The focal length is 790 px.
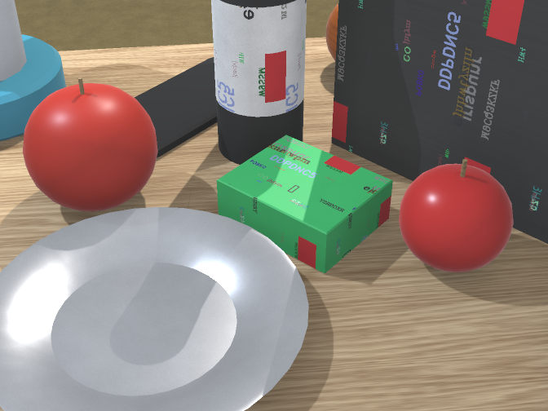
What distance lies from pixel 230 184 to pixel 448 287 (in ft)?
0.46

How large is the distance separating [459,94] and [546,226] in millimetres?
93

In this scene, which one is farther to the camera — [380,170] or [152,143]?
[380,170]

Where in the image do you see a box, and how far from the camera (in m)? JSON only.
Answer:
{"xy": [306, 201], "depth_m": 0.459}

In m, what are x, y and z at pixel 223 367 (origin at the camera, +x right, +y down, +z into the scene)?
(-0.025, 0.079, 0.388)

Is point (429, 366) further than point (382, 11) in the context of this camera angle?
No

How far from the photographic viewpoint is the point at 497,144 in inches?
18.36

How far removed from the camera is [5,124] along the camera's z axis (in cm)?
55.7

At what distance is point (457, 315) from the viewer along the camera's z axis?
42.6 cm

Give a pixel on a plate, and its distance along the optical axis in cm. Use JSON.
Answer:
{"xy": [141, 316], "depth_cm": 41.9}

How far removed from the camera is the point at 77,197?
1.527ft

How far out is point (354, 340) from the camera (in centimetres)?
41.2

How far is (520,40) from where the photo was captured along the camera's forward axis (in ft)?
1.40

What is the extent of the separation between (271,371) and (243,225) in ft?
0.37

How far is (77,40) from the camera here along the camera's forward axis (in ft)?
9.34

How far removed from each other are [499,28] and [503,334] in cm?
16.4

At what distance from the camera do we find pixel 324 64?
26.07 inches

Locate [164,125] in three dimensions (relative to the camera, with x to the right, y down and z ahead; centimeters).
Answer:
(-7.9, -5.7, 56.8)
